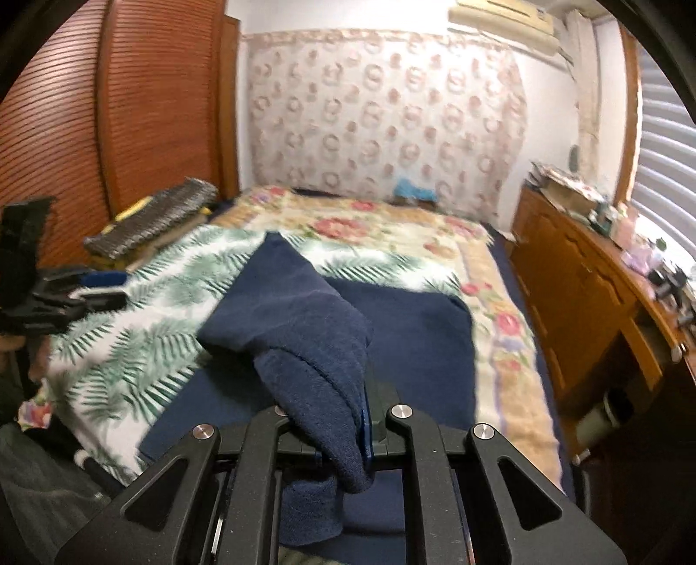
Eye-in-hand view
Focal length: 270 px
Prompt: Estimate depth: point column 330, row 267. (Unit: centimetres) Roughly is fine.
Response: 42 cm

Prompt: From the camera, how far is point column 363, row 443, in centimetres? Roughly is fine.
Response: 7 cm

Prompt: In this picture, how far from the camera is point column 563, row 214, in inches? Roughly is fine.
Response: 43 in

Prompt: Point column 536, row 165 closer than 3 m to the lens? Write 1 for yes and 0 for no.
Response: 1

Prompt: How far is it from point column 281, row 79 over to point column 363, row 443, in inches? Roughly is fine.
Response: 95 in

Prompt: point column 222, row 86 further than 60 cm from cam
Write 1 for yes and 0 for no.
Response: 1

